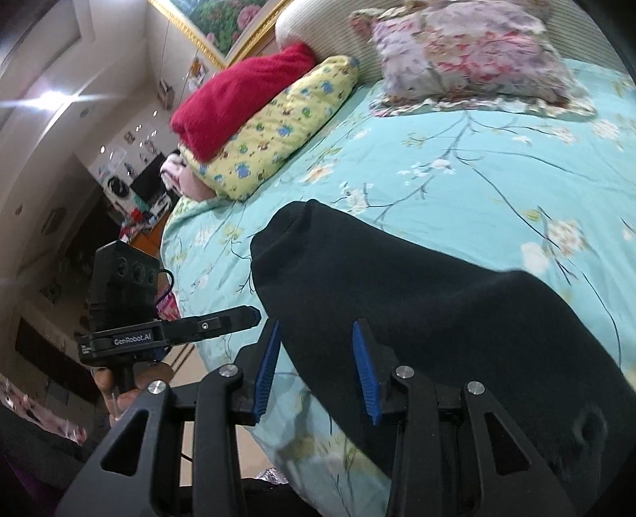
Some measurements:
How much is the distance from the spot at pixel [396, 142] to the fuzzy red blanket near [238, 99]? 38.9cm.
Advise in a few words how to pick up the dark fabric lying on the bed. Pinch an edge and lift gently.
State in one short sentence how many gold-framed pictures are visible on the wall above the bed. There is one gold-framed picture.
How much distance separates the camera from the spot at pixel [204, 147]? 46.9cm.
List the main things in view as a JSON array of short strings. ["bed", "floral bedsheet", "black cloth", "yellow patterned pillow", "floral pillow", "red folded fabric", "framed picture", "robot grippers"]
